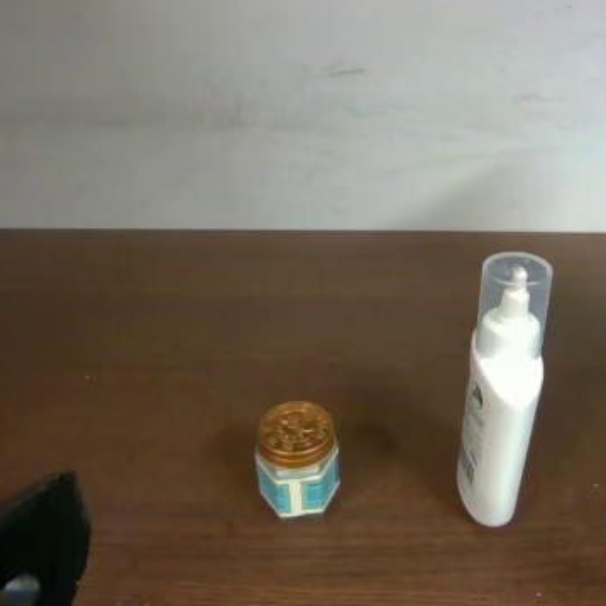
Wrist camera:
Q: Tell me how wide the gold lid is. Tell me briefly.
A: From the image, the width of the gold lid is estimated at 3.8 cm.
